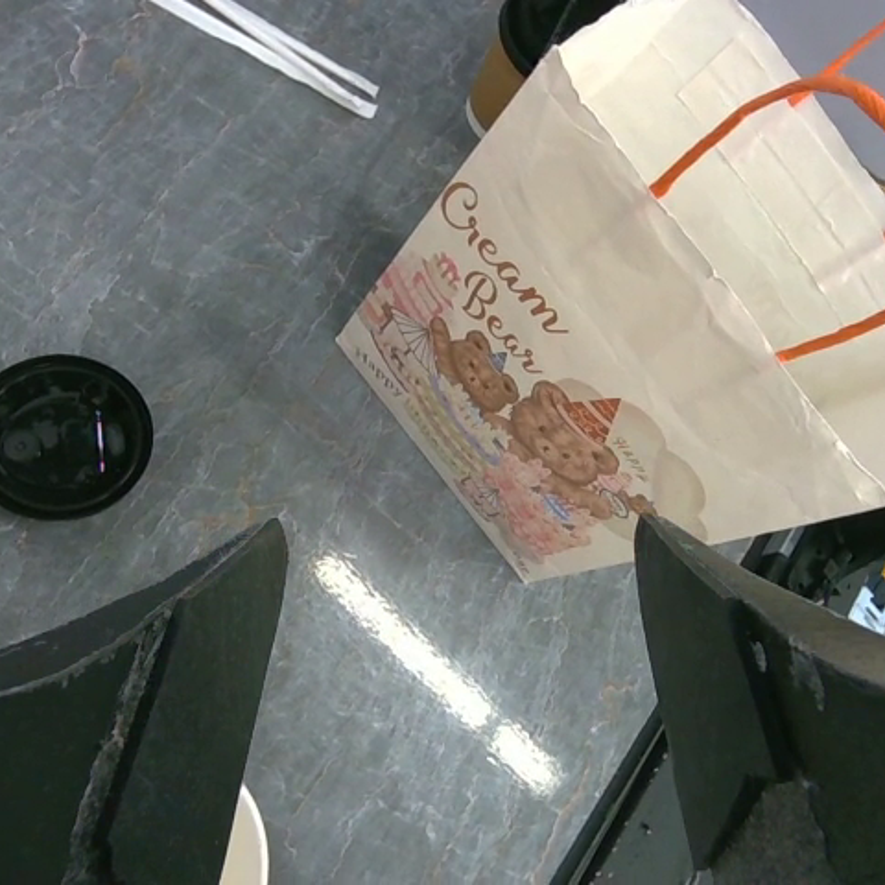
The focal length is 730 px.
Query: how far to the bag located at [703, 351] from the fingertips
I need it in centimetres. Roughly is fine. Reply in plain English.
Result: The bag located at [703, 351] is located 16 centimeters from the end effector's fingertips.
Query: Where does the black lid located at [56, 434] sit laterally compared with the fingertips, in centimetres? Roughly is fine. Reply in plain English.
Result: To be in line with the black lid located at [56, 434], the fingertips should slide 22 centimeters to the left.
